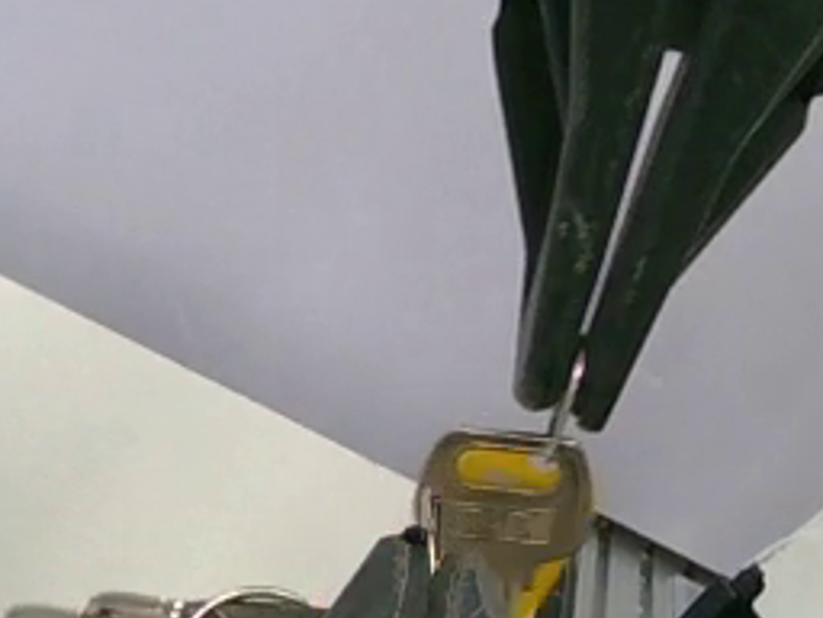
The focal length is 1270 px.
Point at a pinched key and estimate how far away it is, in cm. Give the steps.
Pixel: (506, 497)
Opposite edges: (419, 510), (593, 510)
Apparent size = 593 - 419 = 174 px
True size ~ 2.4 cm
Depth = focal length * true size / apparent size = 1270 * 2.4 / 174 = 17.5 cm
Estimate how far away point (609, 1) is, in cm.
16.0
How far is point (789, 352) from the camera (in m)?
0.72
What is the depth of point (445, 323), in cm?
74.9
